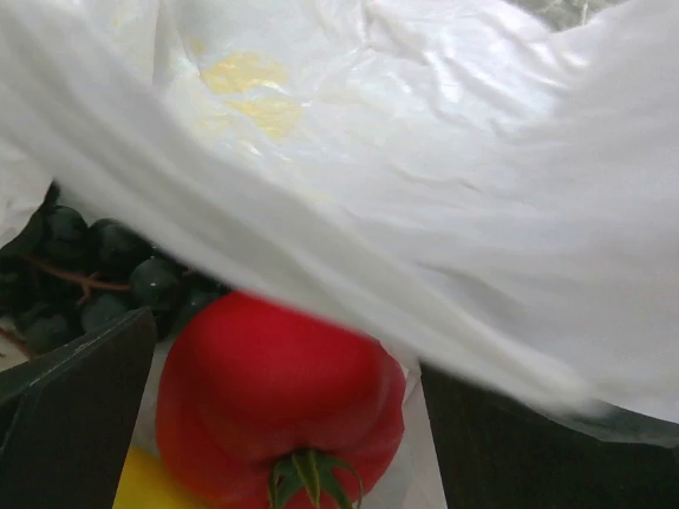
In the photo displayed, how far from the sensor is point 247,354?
142 millimetres

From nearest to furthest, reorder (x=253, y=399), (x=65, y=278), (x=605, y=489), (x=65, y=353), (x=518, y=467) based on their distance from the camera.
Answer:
(x=605, y=489) < (x=518, y=467) < (x=65, y=353) < (x=253, y=399) < (x=65, y=278)

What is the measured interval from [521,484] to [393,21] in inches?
10.11

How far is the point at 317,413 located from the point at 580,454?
0.086 meters

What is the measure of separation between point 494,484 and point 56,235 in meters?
0.152

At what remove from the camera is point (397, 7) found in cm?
28.5

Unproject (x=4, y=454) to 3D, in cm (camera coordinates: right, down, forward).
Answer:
(-5.1, 3.1, 7.4)

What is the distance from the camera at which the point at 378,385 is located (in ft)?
0.494

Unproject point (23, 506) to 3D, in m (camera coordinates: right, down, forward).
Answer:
(-0.052, 0.041, 0.079)

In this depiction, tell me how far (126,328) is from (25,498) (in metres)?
0.053

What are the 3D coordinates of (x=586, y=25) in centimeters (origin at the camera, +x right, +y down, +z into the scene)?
(15.1, -14.1, 32.6)

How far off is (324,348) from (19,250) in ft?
0.361

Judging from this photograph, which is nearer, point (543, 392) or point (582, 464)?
point (582, 464)

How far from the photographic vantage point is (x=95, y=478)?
0.108m

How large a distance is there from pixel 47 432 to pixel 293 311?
0.078 m

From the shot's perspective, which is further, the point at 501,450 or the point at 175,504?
the point at 175,504

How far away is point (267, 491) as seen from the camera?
0.491 feet

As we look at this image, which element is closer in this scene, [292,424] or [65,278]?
[292,424]

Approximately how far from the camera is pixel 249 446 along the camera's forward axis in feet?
0.460

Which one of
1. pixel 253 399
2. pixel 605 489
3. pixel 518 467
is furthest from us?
pixel 253 399

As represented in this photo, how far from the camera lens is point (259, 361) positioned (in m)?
0.141

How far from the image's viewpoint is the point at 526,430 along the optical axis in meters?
0.079

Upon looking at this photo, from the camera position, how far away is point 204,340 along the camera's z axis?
5.76 inches
